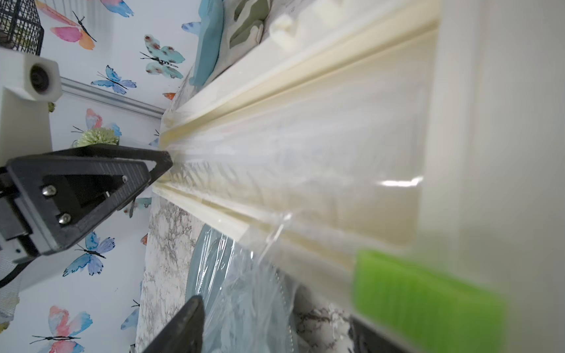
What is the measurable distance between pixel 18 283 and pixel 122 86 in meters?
0.576

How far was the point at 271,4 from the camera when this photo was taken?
263mm

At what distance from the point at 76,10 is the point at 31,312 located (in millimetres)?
713

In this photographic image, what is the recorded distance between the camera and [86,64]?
573 millimetres

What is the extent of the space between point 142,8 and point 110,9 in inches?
2.64

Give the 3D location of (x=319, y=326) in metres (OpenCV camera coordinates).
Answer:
(0.025, 0.096, 0.151)

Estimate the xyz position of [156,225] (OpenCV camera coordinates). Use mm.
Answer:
(-356, 129, 599)

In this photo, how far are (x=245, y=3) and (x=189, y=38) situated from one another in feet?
0.892

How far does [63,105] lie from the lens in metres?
0.636

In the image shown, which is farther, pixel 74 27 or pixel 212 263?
pixel 74 27

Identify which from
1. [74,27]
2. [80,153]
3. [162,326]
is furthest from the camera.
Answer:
[74,27]

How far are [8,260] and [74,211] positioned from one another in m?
0.045

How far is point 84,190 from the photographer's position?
16.0 centimetres

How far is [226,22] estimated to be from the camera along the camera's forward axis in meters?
0.337

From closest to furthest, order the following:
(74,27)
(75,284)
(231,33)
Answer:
(231,33), (74,27), (75,284)

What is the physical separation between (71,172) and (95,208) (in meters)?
0.028

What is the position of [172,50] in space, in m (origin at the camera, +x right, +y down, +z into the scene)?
(-0.268, -0.284, 0.530)

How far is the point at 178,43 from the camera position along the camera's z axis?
509 mm

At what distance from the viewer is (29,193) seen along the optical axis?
0.130 m

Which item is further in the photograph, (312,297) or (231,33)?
(231,33)

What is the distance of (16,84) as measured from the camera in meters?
0.144

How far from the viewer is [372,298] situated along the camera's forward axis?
0.203 ft
